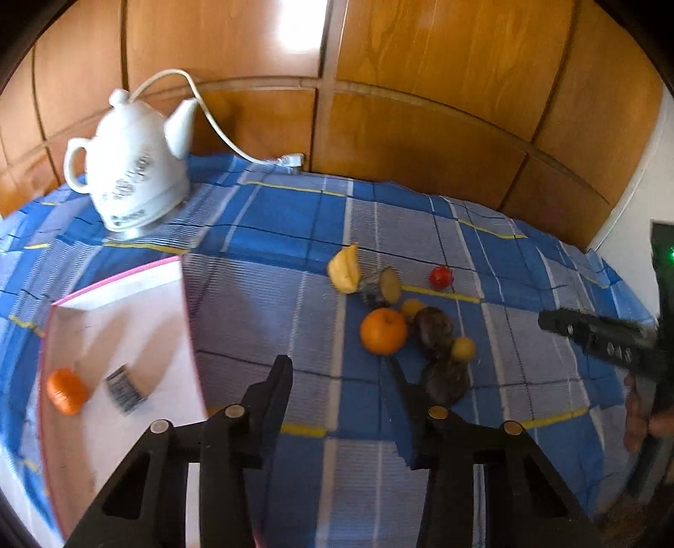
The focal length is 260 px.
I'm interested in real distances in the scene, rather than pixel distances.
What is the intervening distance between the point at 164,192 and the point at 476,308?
1.354 ft

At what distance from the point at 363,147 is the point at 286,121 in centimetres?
13.6

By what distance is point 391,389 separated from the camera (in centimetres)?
9.8

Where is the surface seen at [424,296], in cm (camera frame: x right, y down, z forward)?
(9.8, 0.3, 27.2)

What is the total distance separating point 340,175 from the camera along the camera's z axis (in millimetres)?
429

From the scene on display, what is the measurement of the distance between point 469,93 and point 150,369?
1.770 ft

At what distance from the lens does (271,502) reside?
134 mm

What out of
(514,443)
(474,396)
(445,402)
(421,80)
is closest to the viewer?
(514,443)

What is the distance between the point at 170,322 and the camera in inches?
7.96

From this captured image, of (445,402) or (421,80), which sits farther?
(421,80)

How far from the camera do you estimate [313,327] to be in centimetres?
22.9

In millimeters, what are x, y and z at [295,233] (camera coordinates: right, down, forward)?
(-47, -72, 298)

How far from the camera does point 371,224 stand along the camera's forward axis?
1.086 ft

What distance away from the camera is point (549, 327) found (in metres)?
0.166

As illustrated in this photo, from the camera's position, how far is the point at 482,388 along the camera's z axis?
21.3 centimetres

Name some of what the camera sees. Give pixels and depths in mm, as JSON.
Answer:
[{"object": "yellow fruit", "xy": [346, 269], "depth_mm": 248}, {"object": "white electric kettle", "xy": [130, 173], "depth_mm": 207}]

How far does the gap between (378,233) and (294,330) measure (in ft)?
0.570

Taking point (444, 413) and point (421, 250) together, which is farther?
point (421, 250)
